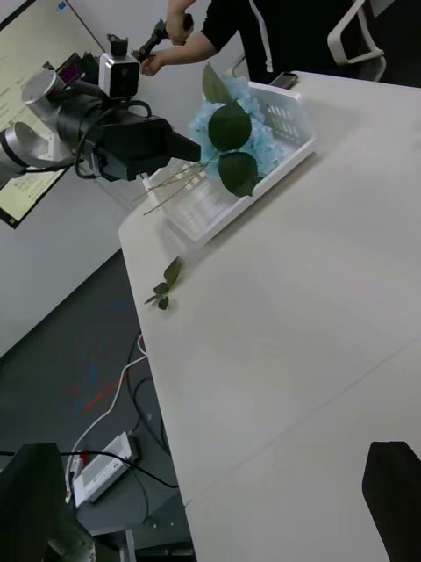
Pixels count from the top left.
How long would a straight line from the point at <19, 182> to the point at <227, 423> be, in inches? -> 73.6 inches or so.
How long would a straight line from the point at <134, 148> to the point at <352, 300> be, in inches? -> 14.1 inches or so.
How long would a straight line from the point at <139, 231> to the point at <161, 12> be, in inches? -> 73.5 inches or so.
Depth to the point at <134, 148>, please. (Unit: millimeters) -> Close to 438 millimeters.
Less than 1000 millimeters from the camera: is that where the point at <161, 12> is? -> No.
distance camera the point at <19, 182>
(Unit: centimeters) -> Depth: 185.6 centimeters.
